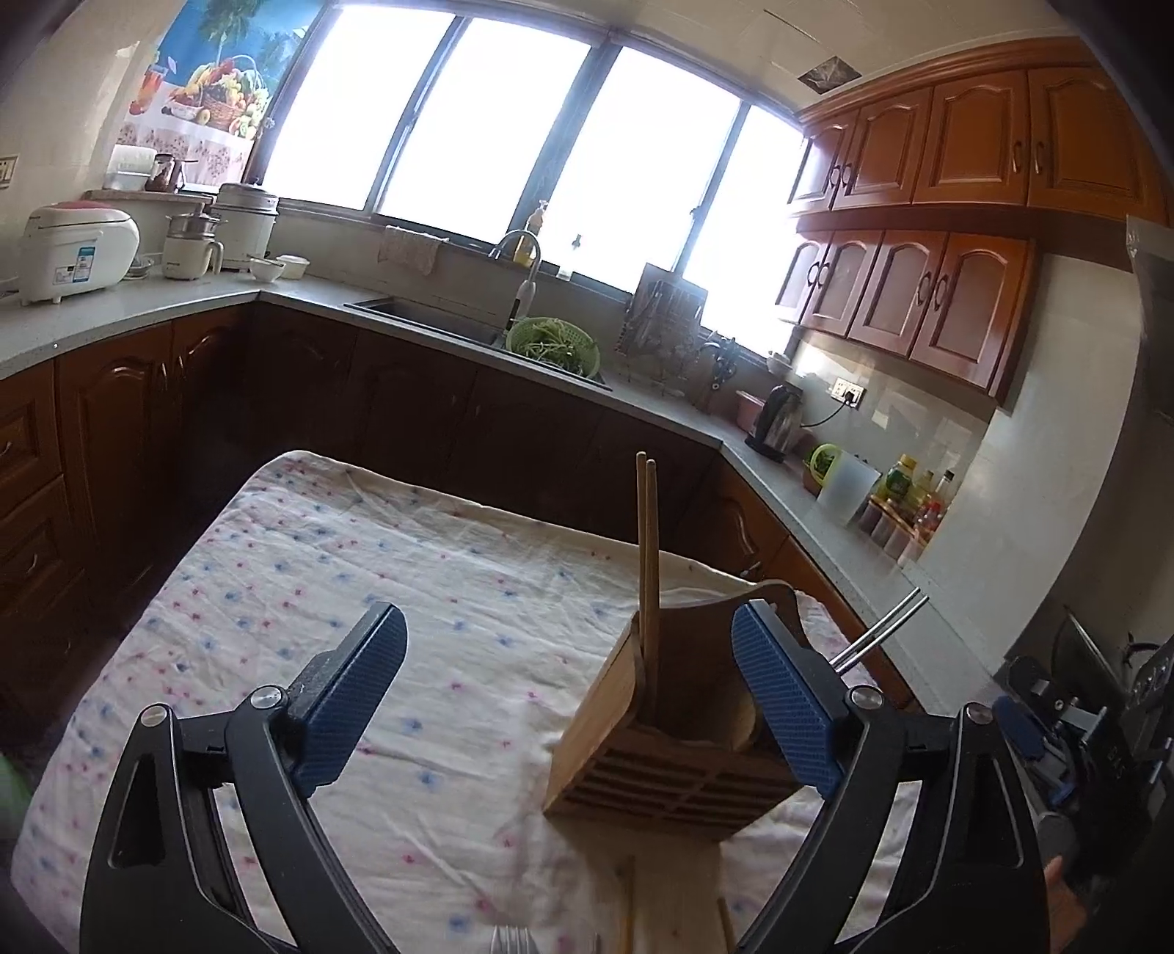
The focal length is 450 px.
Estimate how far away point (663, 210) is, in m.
1.635
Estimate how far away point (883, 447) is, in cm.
123.1
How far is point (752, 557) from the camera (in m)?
0.967
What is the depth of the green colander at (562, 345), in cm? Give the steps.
True size ~ 30.4 cm
Endpoints: (511, 328), (600, 358)
Apparent size = sqrt((600 - 511)**2 + (358 - 328)**2) = 94 px
Distance = focal length * true size / apparent size = 450 * 30.4 / 94 = 145.5 cm
